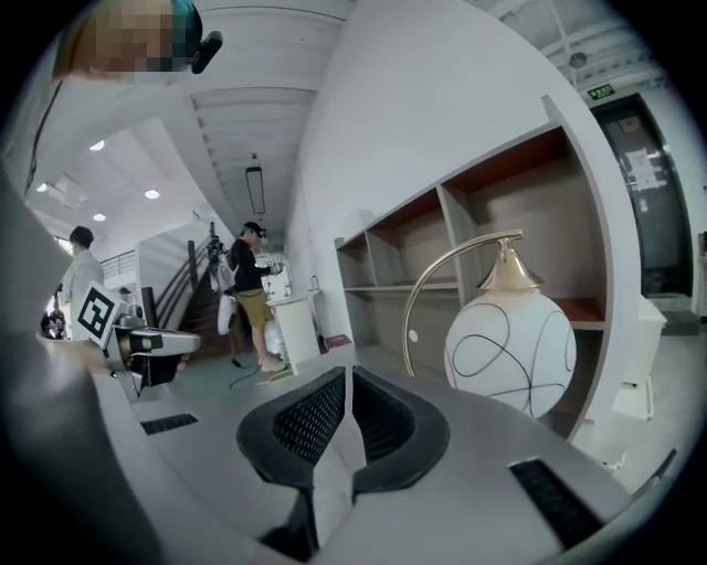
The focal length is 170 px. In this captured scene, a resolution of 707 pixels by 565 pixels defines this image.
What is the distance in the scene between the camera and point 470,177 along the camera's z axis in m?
0.265

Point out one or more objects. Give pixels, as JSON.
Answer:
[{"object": "globe", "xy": [509, 351]}]

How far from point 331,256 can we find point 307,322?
2.110 feet

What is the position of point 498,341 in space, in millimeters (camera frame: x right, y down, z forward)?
(109, 45, 96)

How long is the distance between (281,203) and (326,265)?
246.5 cm

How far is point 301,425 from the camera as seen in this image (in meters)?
0.066

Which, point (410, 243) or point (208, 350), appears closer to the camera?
point (410, 243)

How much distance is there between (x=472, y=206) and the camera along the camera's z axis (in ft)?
1.134

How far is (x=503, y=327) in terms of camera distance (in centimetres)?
9.8

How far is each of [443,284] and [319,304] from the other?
1.788 m

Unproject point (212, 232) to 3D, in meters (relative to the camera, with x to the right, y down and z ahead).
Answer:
(-4.385, -1.542, 4.218)

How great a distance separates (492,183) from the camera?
0.288m

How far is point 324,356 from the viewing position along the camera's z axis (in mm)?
858

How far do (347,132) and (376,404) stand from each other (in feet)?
3.786

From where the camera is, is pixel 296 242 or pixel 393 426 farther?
pixel 296 242

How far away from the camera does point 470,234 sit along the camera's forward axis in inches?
12.92

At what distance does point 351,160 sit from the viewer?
2.611ft

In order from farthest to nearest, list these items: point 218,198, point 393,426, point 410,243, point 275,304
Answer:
point 218,198 > point 275,304 > point 410,243 > point 393,426
